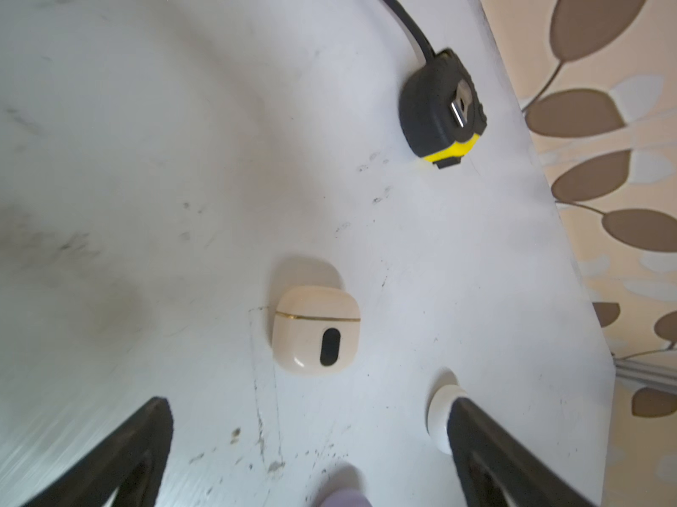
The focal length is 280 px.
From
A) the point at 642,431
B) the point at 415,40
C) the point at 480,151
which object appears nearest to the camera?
the point at 415,40

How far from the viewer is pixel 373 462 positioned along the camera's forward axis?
7.90 inches

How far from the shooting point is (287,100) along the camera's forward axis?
6.38 inches

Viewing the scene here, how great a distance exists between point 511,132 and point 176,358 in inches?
16.12

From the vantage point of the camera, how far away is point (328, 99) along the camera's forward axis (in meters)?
0.182

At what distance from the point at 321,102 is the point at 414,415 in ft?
0.746

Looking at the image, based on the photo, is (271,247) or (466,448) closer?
(466,448)

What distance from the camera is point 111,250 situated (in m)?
0.107

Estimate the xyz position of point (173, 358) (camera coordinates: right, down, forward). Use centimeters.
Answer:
(-7.5, 4.5, 12.1)

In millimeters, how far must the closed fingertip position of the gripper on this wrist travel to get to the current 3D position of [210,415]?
68

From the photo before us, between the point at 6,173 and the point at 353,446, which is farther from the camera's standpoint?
the point at 353,446

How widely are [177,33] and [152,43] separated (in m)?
0.013

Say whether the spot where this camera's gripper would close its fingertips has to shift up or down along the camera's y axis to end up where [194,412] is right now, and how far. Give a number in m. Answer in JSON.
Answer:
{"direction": "down", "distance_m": 0.020}

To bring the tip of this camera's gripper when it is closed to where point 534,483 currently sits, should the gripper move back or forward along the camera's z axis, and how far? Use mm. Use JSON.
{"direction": "back", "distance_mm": 28}

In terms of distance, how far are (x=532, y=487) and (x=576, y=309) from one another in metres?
0.576

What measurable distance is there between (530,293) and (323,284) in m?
0.337

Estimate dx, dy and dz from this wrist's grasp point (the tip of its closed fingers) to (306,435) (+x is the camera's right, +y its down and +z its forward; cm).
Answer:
(-1.0, 5.0, 7.1)

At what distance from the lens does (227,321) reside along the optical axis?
0.137m

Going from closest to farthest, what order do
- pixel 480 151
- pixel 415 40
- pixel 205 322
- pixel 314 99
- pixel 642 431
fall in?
pixel 205 322, pixel 314 99, pixel 415 40, pixel 480 151, pixel 642 431

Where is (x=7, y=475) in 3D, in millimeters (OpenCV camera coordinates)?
(-115, 72, 87)

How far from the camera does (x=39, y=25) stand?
3.68 inches

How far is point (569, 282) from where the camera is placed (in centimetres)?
49.7

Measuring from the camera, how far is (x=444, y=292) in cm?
26.5

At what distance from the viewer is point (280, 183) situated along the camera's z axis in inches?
6.21

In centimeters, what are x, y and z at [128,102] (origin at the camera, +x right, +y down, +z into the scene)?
(-8.9, -6.0, 11.1)

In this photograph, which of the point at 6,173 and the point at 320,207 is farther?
the point at 320,207

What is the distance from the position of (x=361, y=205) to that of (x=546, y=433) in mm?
426
